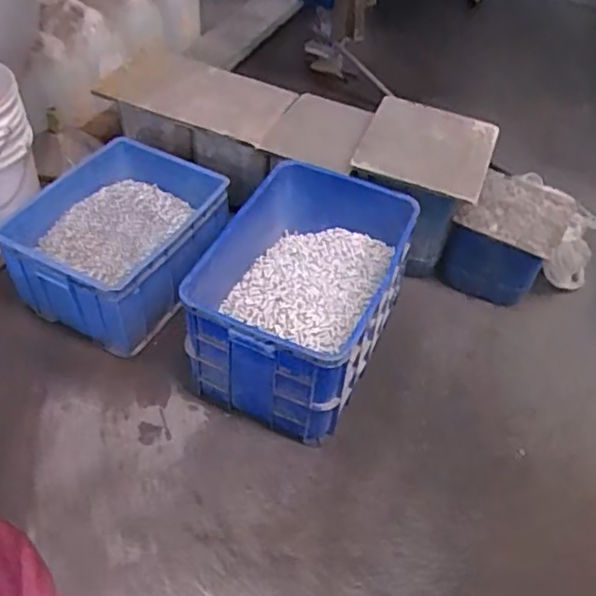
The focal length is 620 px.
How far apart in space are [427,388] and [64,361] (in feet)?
3.214

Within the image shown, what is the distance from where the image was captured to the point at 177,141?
76.28 inches

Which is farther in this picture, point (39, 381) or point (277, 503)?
point (39, 381)

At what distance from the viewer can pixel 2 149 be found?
1.625 metres

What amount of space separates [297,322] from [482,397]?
22.57 inches

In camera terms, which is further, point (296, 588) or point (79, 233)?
point (79, 233)

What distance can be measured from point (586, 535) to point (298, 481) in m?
0.700

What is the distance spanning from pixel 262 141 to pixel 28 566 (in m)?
1.763

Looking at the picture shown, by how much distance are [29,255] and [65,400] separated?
37.8 cm

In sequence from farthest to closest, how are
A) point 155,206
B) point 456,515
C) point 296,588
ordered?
point 155,206, point 456,515, point 296,588

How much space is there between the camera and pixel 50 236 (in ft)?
5.605

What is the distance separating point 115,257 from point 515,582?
4.216 feet

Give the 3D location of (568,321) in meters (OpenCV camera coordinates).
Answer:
(0.826, 0.073, 1.890)

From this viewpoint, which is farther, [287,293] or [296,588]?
[287,293]

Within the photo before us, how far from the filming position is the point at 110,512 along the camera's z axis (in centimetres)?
143.5

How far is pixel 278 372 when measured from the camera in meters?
1.388

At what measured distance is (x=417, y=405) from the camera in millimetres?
1658

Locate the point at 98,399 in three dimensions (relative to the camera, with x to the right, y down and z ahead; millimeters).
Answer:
(-514, 261, 1596)

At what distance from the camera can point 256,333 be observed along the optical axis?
4.359ft

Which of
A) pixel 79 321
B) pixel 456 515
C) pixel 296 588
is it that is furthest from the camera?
pixel 79 321

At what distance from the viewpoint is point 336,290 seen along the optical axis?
161.6 centimetres

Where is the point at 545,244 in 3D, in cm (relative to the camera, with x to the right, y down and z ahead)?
(69.4, -15.1, 173.9)

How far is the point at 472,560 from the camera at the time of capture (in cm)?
141.6
